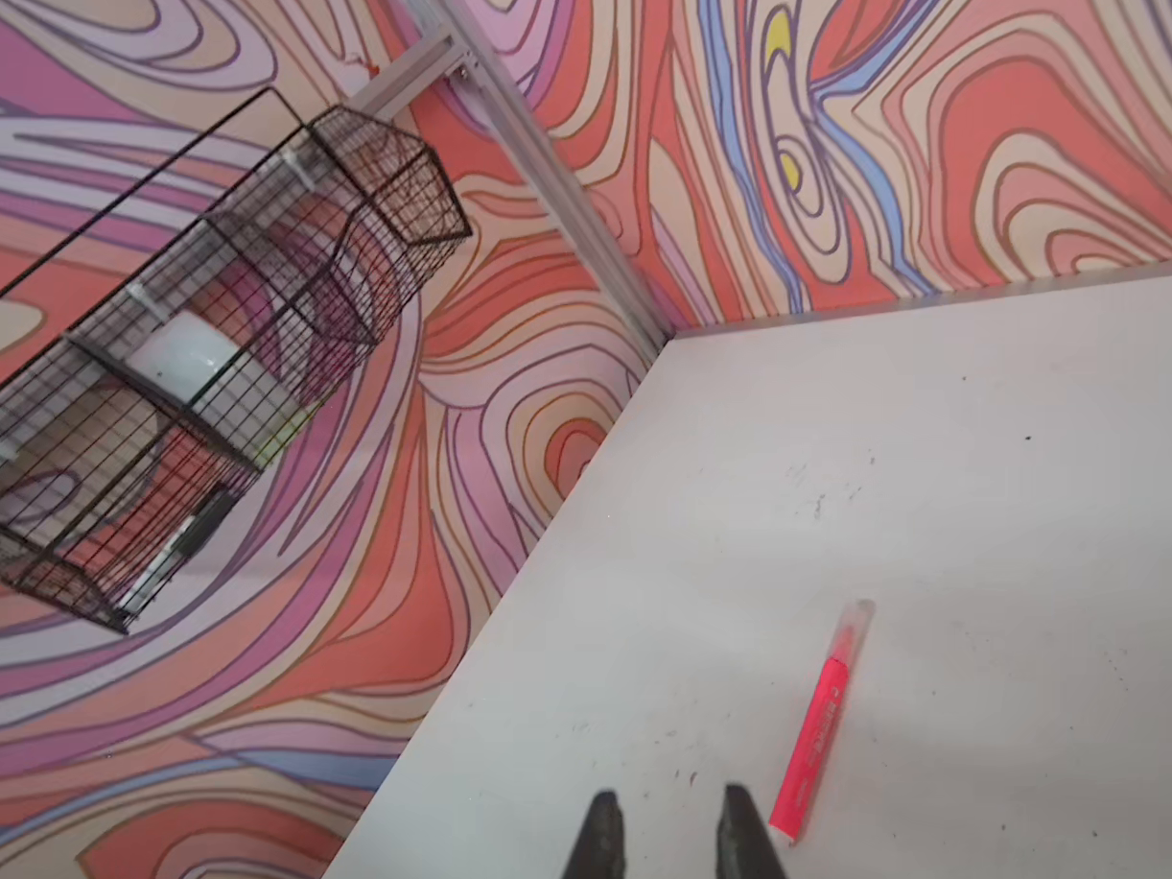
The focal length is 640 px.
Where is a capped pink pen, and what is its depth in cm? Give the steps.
Pixel: (819, 730)
Edges: (782, 833), (865, 600)
Size in the image = sqrt((865 - 782)^2 + (833 - 600)^2) = 247 px
Physical size: about 13.8 cm
Depth = focal length * physical size / size in the image = 640 * 13.8 / 247 = 35.8 cm
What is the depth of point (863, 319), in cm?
61.3
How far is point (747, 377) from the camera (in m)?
0.657
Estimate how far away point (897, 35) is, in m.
0.468
